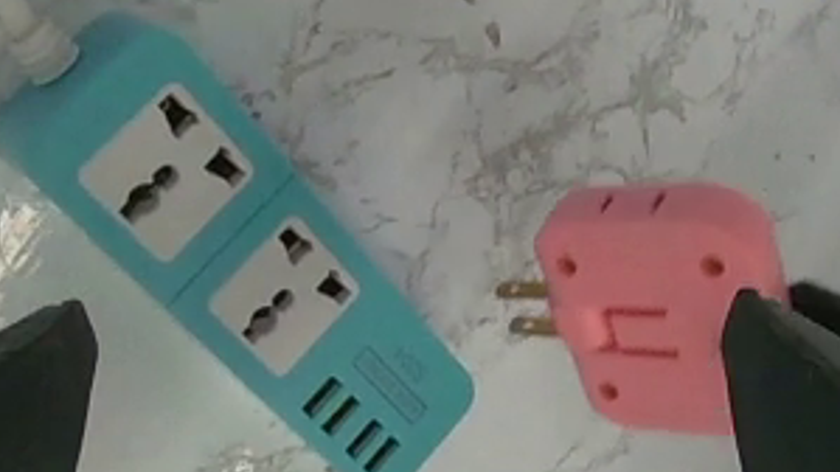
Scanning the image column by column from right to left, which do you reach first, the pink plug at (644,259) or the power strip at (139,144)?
the pink plug
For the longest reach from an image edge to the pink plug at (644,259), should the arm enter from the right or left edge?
left
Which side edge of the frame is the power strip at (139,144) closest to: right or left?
left
